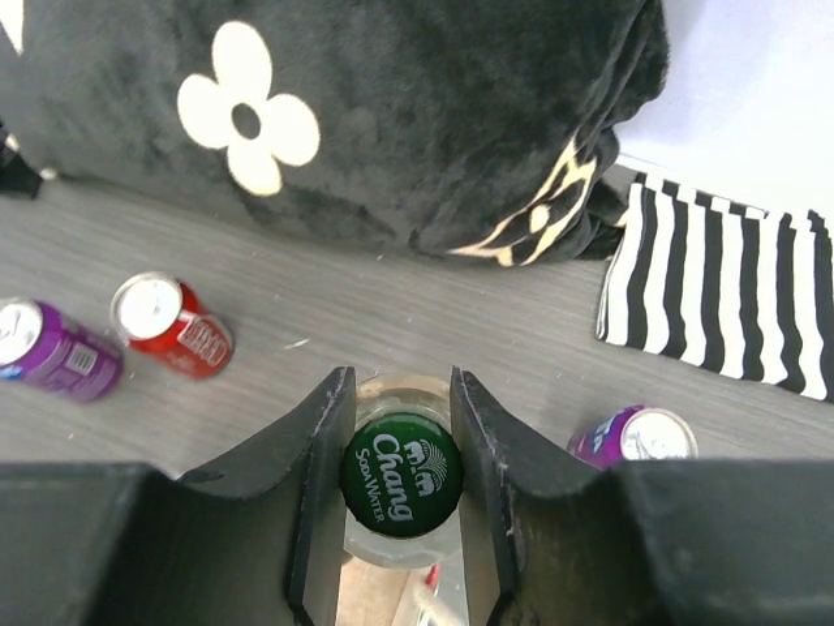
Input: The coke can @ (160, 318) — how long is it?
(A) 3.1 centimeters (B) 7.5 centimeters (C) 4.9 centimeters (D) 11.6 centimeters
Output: D
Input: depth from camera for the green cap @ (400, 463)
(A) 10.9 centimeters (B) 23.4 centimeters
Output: A
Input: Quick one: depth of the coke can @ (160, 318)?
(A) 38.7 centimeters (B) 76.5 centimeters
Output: A
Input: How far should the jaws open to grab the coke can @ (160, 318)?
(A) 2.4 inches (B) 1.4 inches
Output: A
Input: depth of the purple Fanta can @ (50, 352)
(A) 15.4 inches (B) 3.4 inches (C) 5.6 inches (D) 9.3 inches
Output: A
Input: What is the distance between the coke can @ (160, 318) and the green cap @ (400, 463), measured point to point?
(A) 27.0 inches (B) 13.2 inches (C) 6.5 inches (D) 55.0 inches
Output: B
